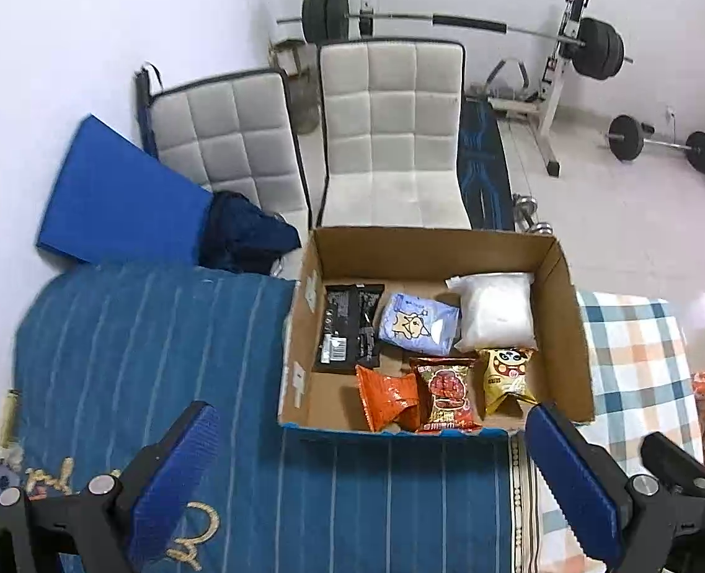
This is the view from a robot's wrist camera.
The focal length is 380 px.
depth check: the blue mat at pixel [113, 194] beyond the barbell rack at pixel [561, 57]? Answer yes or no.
no
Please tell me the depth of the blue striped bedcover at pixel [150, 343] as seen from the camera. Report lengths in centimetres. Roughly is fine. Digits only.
51
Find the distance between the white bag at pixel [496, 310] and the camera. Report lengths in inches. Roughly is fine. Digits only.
18
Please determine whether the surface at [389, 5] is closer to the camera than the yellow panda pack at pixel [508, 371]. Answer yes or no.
no
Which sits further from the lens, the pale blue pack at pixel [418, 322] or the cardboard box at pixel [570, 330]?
pale blue pack
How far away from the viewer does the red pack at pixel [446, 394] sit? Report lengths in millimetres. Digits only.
433
